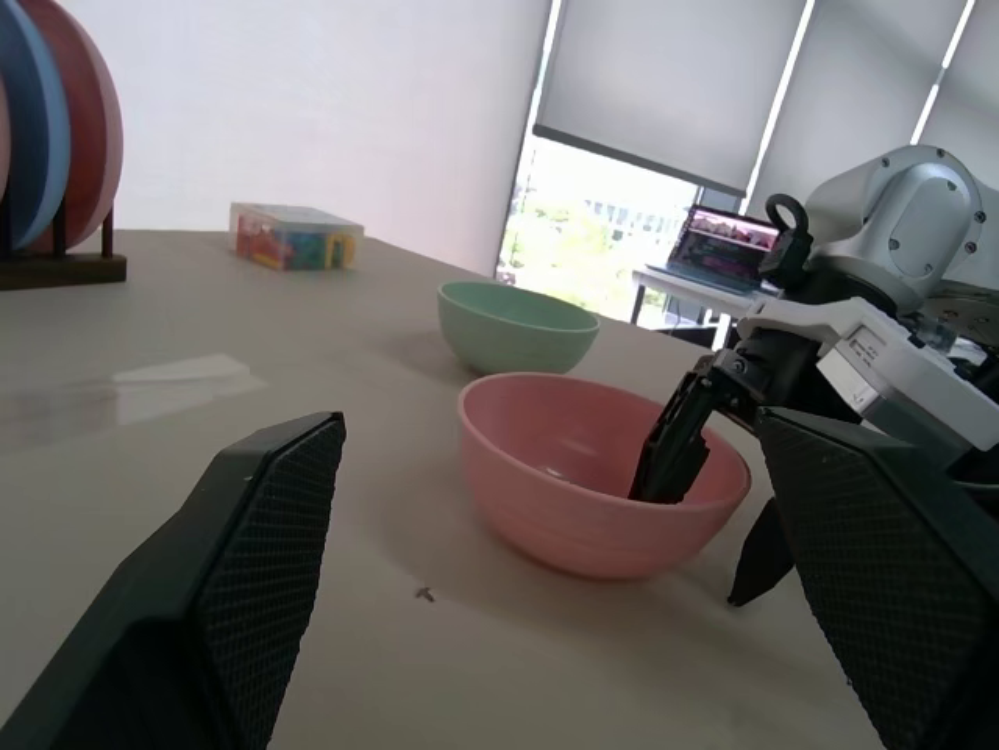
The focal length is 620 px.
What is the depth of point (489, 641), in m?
0.22
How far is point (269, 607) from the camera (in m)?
0.07
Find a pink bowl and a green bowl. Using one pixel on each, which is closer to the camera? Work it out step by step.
Pink bowl: pixel (550, 441), depth ~ 33.7 cm
Green bowl: pixel (501, 328), depth ~ 43.5 cm
Comparison: 33.7 < 43.5
Closer to the camera: pink bowl
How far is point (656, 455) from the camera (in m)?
0.27
